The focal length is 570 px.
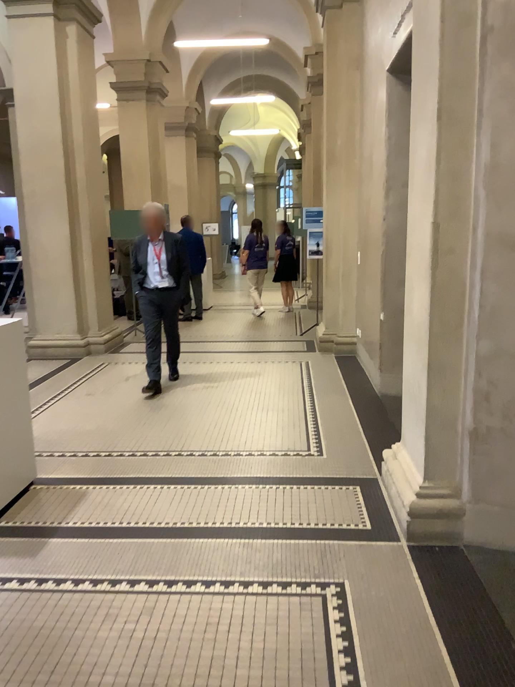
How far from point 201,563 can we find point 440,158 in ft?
6.76

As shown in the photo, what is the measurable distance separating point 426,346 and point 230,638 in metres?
1.47

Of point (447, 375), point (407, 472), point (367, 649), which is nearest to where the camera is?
point (367, 649)

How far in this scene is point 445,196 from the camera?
2494 mm

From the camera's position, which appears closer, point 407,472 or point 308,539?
point 308,539

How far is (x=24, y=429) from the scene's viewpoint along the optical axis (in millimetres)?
3230

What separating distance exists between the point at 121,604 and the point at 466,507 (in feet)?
5.27

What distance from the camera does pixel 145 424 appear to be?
4457 mm

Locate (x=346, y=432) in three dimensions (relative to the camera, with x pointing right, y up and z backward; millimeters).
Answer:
(652, -699, -4160)

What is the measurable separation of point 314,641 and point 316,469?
1.51 m

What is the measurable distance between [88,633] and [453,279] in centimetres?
207

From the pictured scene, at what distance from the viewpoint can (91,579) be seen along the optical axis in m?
2.43

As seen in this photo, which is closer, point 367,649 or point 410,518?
point 367,649

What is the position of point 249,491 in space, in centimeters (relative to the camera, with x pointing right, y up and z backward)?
(-4, -88, -326)

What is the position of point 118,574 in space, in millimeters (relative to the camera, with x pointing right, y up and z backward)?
(-597, -1027, -2467)

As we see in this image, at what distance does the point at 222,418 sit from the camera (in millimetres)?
4562

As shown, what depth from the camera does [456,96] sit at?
2430 millimetres

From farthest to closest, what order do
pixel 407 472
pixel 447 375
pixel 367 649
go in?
pixel 407 472 > pixel 447 375 > pixel 367 649

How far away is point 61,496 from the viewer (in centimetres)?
320

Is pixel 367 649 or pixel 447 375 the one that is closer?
pixel 367 649

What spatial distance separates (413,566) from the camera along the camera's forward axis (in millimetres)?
2488

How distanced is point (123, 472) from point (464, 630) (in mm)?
2162

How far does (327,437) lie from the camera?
4070 millimetres
